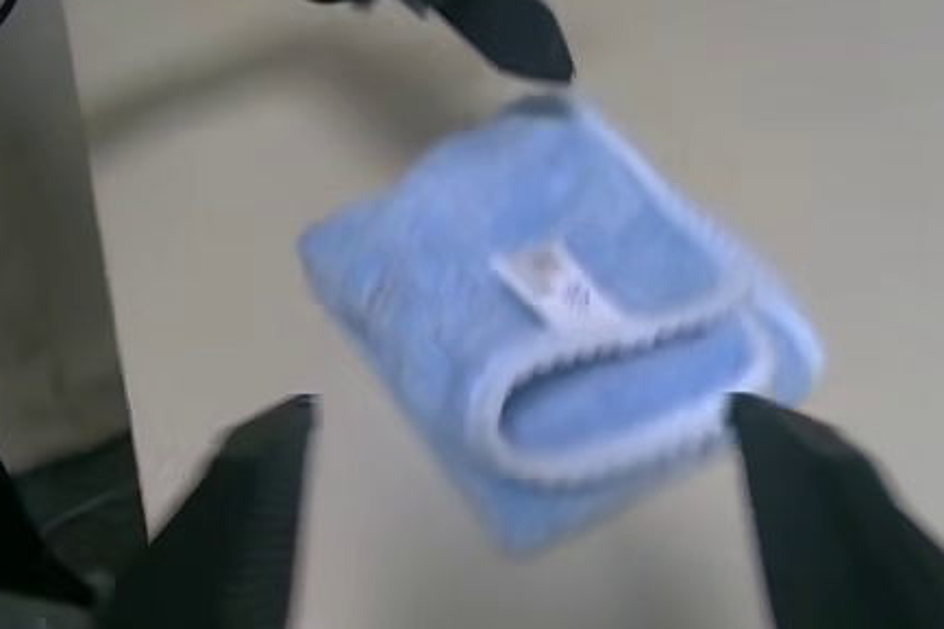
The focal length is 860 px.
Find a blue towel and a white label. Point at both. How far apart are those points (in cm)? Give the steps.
Blue towel: at (573, 358), depth ≈ 25.5 cm
White label: at (562, 299), depth ≈ 27.8 cm
Gap across the image ≈ 1.9 cm
Depth gap = 27.8 - 25.5 = 2.3 cm
Straight-line distance = sqrt(gap across the image^2 + depth gap^2) = sqrt(1.9^2 + 2.3^2) = 3.0 cm
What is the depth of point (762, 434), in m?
0.121
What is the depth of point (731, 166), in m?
0.330
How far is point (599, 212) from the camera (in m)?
0.310
